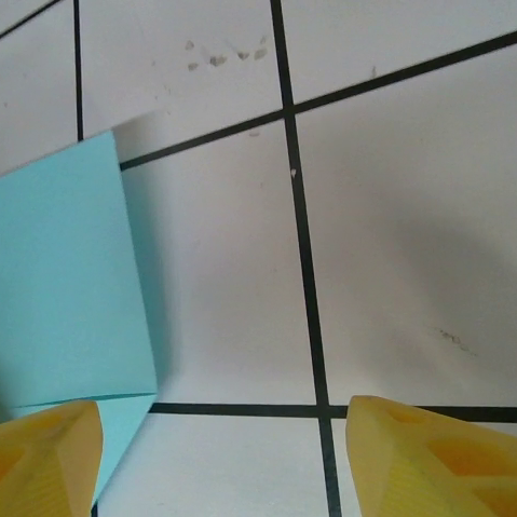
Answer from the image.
Question: Which direction and how far sideways to align the fingertips with the paper at 53,294 (mm)? Tell me briefly.
Answer: 69 mm left.

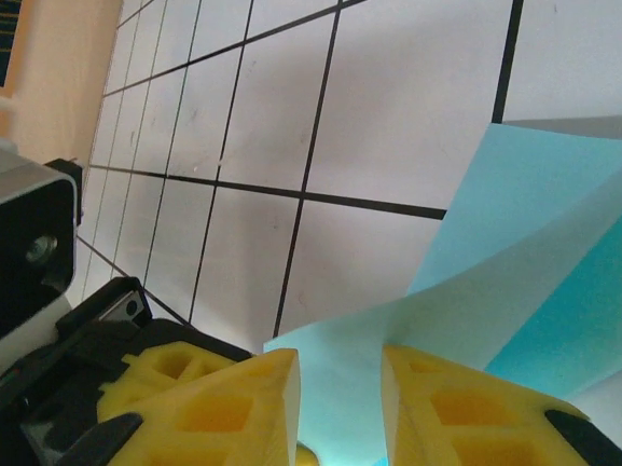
Question: Which direction and how far sideways to align the fingertips with the paper at 347,439 (mm)? Tell me briefly.
Answer: 3 mm right.

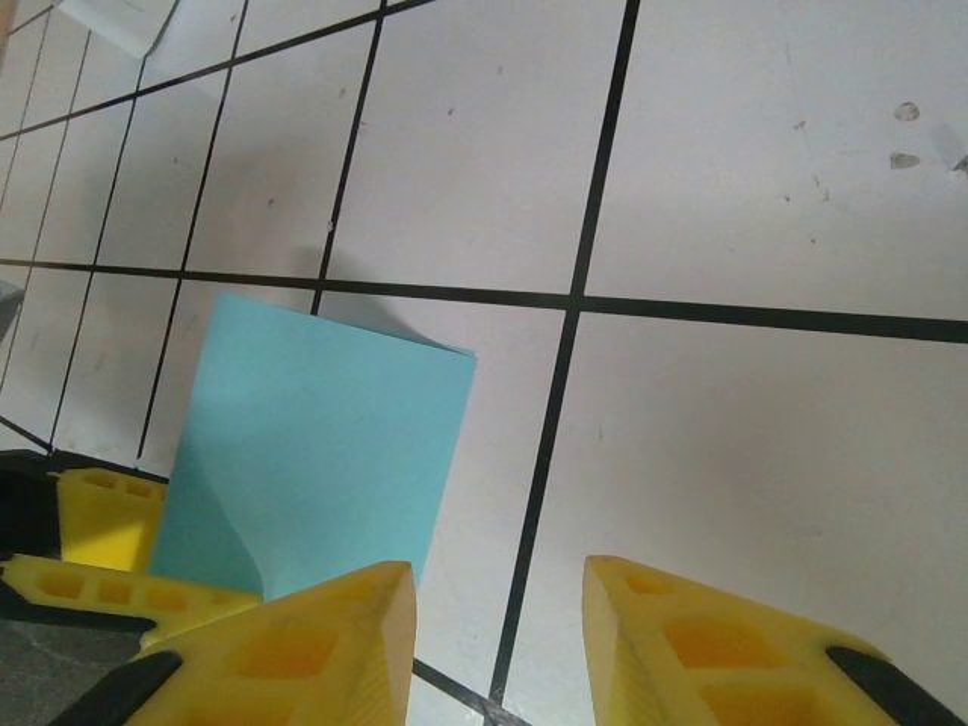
Question: Which direction and how far sideways to align the fingertips with the paper at 318,446 (mm)? Tell me briefly.
Answer: 50 mm left.

